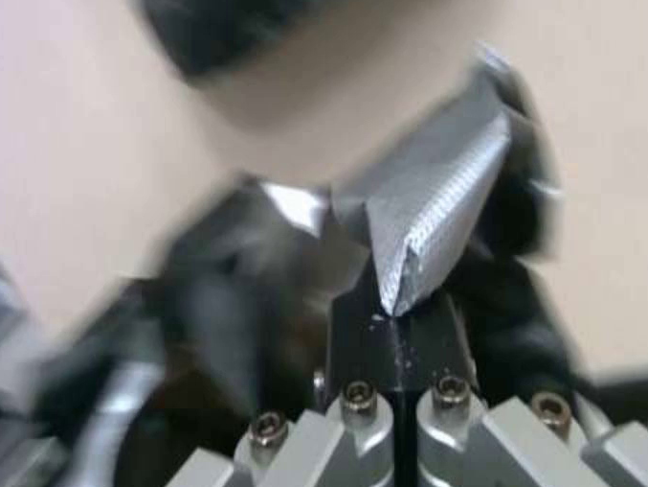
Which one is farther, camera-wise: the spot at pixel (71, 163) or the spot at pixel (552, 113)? spot at pixel (71, 163)
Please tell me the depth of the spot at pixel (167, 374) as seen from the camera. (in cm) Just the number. 21.4
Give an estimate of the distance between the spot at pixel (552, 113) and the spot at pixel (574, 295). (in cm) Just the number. 15.2
